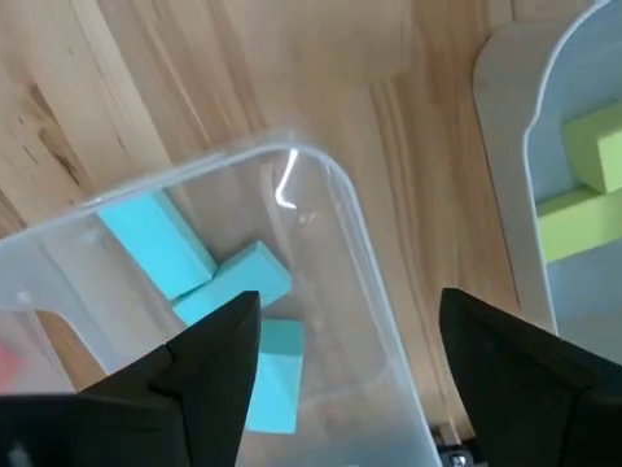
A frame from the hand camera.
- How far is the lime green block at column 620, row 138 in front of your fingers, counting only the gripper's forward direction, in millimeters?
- 91 mm
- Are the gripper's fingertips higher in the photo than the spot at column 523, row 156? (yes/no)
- No
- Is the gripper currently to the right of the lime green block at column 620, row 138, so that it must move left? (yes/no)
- No
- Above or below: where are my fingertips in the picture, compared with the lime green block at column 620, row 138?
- Below
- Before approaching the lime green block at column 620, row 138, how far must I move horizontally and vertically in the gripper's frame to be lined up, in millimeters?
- Right: 123 mm, then up: 31 mm
